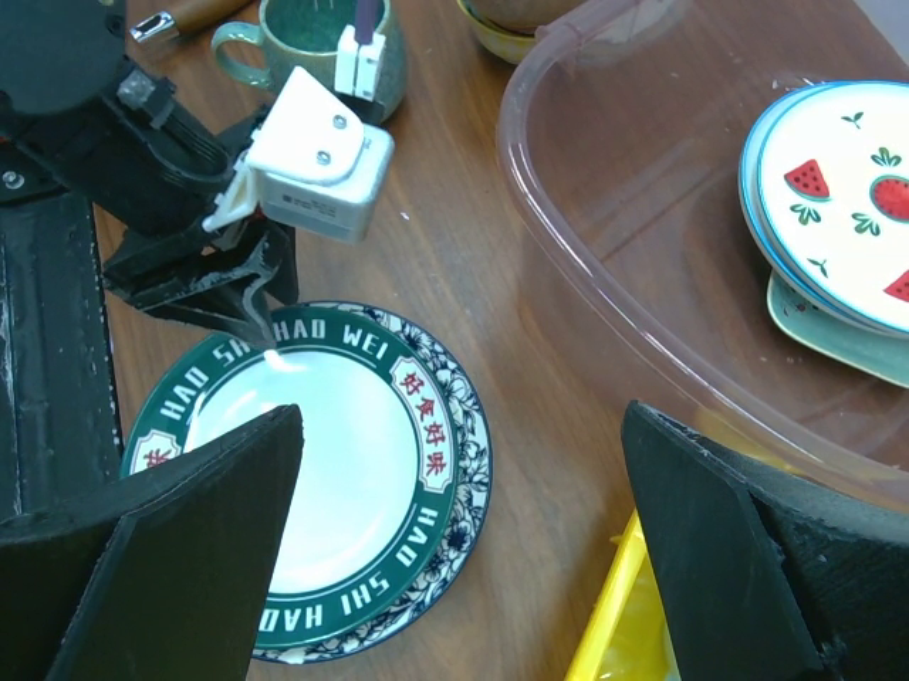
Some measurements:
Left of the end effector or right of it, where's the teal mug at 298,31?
left
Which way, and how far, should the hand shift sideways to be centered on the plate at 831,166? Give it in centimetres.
right by 26.1 centimetres
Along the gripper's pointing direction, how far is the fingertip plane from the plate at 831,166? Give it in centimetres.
26.9 centimetres
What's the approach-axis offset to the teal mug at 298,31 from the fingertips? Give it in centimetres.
39.7 centimetres
